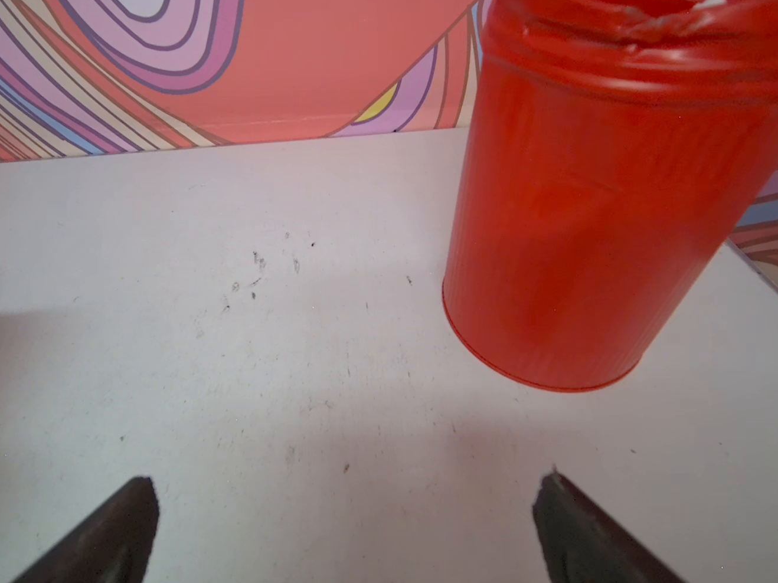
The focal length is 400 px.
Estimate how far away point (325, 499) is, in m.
0.166
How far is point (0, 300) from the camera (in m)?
0.257
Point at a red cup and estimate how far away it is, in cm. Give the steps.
Location: (600, 211)
Endpoints: (488, 9), (755, 198)
Size in pixels = sqrt((755 - 488)^2 + (198 - 9)^2) = 327 px
Actual size: about 10.1 cm
Distance = focal length * actual size / size in pixels = 400 * 10.1 / 327 = 12.4 cm
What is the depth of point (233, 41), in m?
0.358
